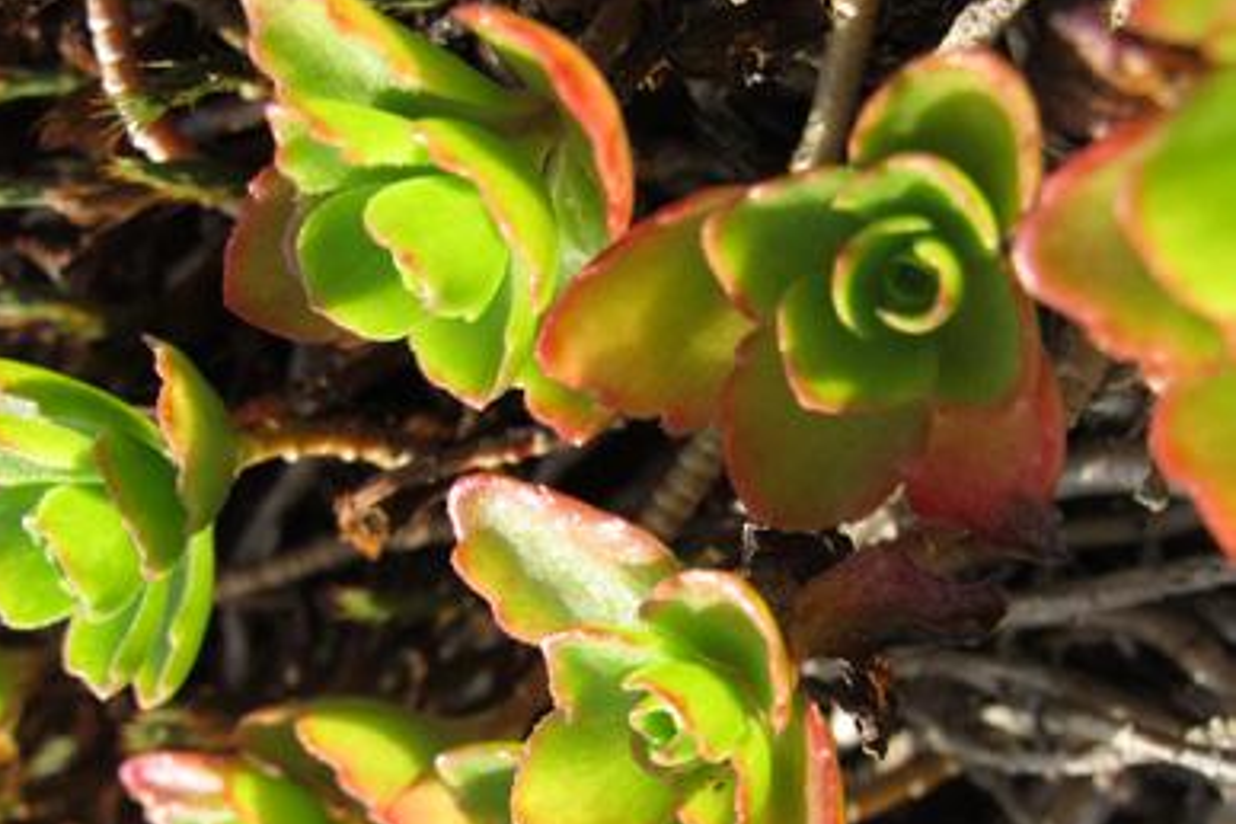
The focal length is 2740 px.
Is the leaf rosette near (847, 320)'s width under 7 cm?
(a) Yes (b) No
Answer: a
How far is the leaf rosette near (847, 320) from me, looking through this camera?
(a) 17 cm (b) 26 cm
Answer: a
